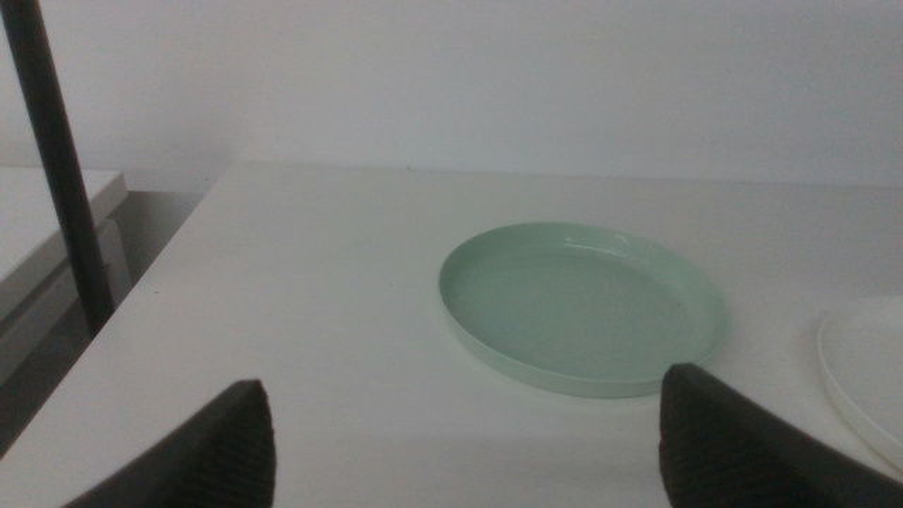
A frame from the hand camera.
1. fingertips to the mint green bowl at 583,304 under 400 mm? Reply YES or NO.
YES
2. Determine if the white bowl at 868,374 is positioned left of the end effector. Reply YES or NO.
NO
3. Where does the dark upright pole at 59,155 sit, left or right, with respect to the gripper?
From what I can see, left.
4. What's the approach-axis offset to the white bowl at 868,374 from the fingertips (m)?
About 0.226 m.
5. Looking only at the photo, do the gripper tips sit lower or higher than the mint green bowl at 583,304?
In the photo, the gripper tips appear lower than the mint green bowl at 583,304.
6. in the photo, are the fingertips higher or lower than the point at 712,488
The fingertips are higher in the photo.
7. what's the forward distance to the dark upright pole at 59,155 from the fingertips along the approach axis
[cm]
Something like 26.5 cm.
